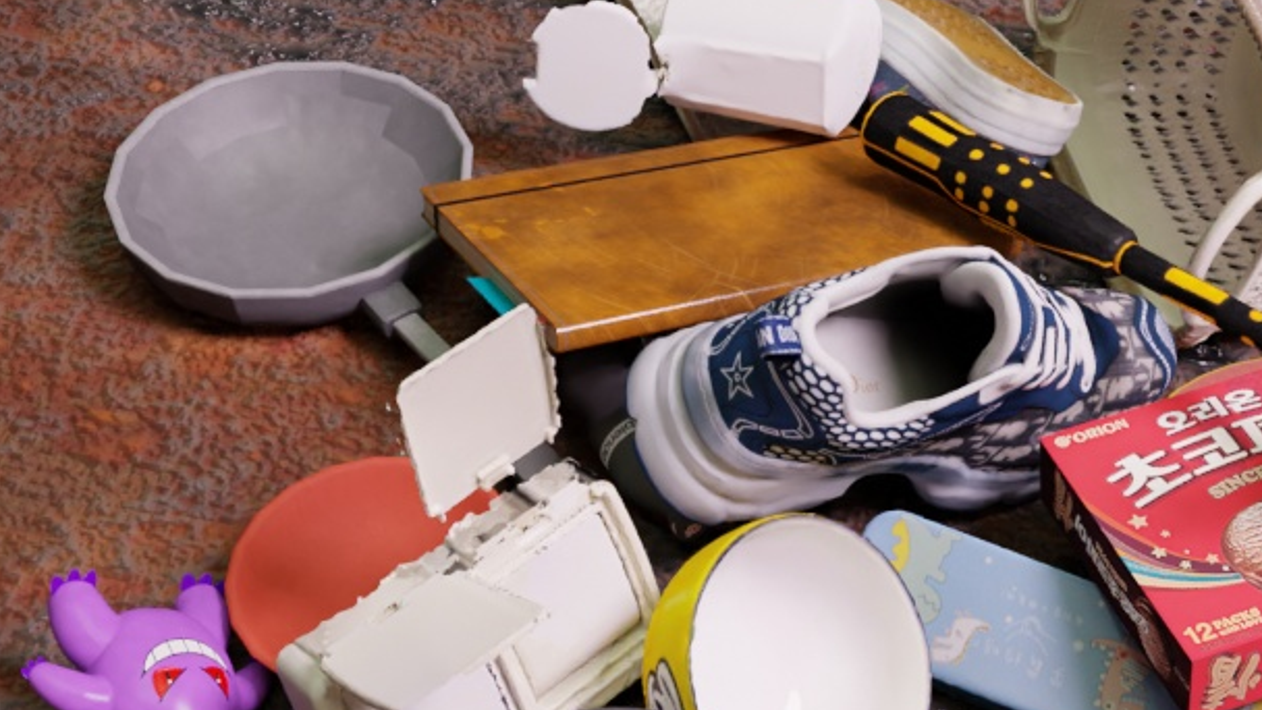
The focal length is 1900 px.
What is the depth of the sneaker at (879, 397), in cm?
79.3
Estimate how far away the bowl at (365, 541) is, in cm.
79.1
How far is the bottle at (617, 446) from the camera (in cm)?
85.3
